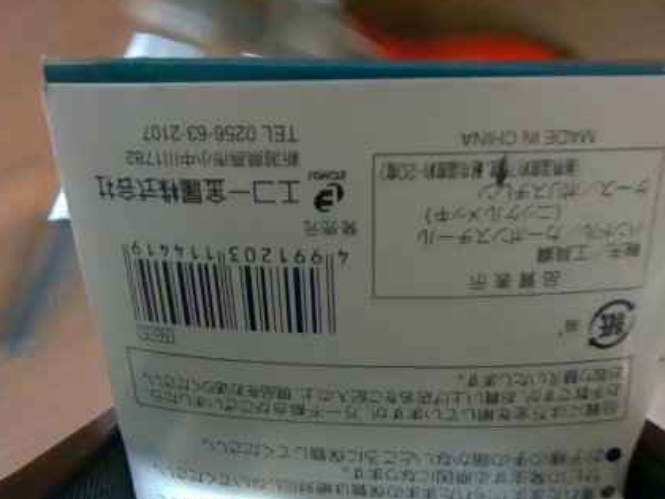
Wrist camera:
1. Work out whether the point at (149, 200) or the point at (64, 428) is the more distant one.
Probably the point at (64, 428).
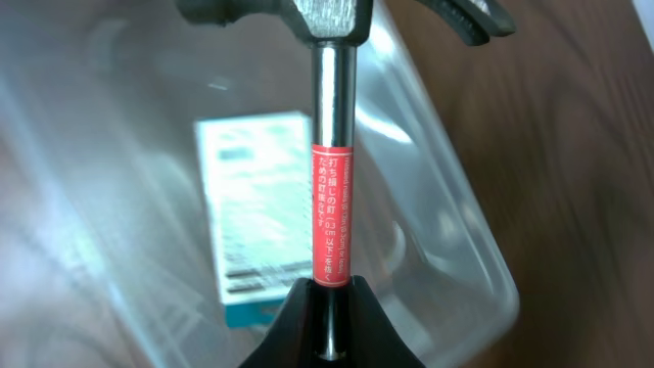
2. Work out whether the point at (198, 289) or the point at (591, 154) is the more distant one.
Probably the point at (591, 154).
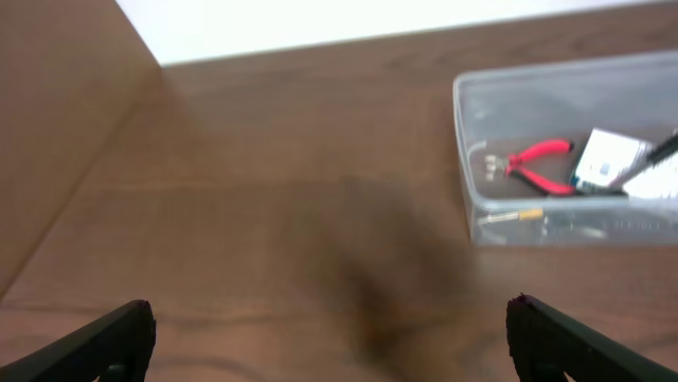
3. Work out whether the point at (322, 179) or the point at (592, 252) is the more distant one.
Probably the point at (322, 179).
